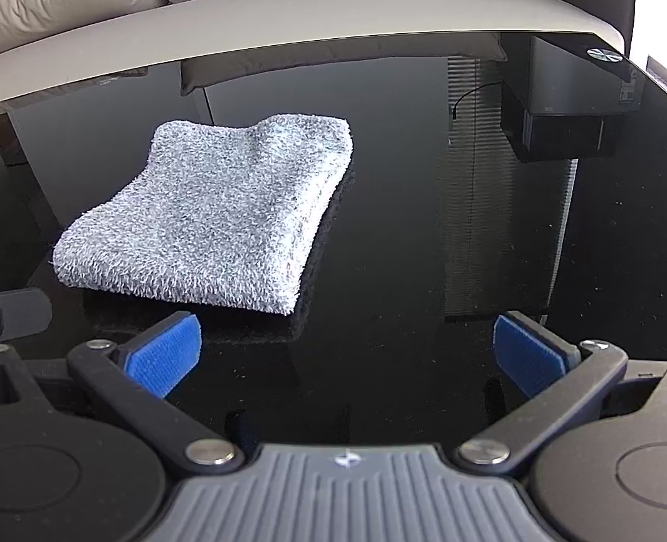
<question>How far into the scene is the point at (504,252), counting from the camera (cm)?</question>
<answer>21.0 centimetres</answer>
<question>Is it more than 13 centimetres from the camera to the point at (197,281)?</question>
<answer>yes</answer>
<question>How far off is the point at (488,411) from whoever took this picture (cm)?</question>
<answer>15.6 centimetres</answer>
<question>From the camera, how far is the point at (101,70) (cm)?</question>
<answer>64.1 centimetres</answer>
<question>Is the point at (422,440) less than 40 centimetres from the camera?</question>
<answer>yes</answer>
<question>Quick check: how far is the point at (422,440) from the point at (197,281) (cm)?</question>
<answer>11.3 centimetres</answer>
